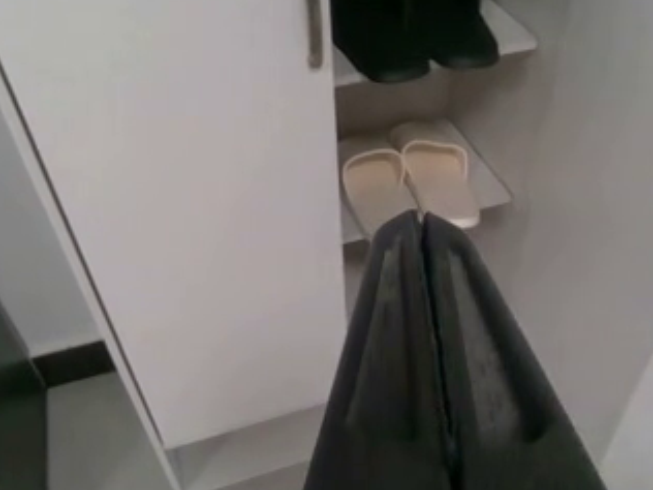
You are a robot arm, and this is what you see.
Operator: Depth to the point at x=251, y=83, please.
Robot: 62.3cm, roughly.
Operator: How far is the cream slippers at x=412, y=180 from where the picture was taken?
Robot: It's 96.8cm away.
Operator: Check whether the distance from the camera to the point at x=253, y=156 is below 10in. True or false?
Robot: false
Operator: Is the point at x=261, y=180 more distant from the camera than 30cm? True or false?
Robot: true
